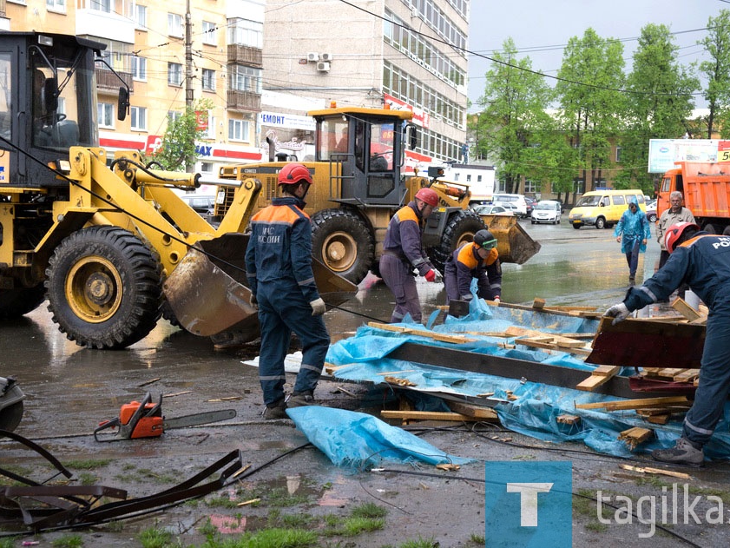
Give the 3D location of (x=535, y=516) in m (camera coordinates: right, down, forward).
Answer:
(0.85, 1.21, 4.14)

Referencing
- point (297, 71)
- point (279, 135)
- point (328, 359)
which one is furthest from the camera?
point (297, 71)

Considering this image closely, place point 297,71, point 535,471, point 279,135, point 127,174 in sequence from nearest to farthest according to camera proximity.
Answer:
point 535,471 → point 127,174 → point 279,135 → point 297,71

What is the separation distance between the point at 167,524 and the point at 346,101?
44.1 metres

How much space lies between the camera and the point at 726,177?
779 inches

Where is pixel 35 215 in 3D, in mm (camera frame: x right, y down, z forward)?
(-3835, -676, 9711)

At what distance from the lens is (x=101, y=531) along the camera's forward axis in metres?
3.97

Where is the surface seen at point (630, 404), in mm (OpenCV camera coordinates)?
(1753, 859, 5456)

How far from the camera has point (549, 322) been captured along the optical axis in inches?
321

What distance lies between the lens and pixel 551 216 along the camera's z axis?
150 ft

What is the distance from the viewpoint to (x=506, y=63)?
198 ft

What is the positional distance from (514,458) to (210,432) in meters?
2.09

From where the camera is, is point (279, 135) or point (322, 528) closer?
point (322, 528)

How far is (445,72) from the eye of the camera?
209 feet

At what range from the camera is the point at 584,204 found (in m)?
41.8

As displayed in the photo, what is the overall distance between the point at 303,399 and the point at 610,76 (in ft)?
197

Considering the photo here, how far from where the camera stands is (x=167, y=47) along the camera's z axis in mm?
41581

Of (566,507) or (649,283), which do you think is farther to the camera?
(649,283)

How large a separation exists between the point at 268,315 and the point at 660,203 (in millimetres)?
21349

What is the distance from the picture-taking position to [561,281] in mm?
16104

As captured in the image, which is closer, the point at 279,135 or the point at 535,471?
the point at 535,471

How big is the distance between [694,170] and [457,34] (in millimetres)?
48444

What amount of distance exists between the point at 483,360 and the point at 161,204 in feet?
16.9
